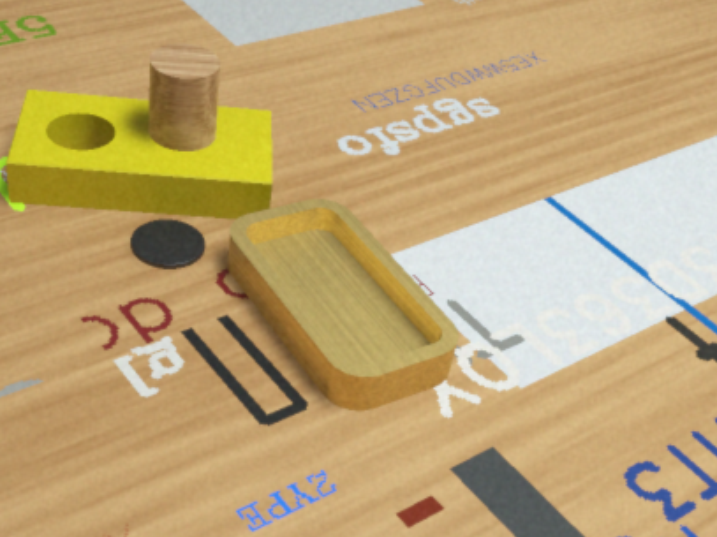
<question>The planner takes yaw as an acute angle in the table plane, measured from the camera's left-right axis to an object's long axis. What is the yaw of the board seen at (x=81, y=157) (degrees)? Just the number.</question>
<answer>4</answer>
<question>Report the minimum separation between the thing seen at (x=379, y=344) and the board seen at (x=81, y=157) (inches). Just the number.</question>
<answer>0.3</answer>
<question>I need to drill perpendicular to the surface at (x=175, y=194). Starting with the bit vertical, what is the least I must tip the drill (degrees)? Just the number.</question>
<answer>90</answer>
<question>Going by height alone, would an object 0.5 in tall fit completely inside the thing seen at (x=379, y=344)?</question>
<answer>no</answer>
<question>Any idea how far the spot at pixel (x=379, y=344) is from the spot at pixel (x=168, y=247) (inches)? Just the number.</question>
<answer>2.8</answer>
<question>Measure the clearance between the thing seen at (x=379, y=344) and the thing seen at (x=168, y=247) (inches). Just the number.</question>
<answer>0.3</answer>
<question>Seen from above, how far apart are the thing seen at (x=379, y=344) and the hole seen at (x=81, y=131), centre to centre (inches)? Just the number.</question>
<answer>3.9</answer>
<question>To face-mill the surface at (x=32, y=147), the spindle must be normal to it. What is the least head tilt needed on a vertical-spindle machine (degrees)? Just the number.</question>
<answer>0</answer>
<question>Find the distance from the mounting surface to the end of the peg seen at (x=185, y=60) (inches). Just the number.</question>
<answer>1.0</answer>
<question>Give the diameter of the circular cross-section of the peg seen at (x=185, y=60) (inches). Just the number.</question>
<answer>0.8</answer>
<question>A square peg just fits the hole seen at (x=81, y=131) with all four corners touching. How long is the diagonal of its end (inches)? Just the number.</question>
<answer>0.8</answer>
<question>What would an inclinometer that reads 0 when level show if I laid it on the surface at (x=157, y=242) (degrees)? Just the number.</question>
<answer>0</answer>
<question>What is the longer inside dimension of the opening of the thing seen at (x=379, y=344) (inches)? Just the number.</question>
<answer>2.5</answer>
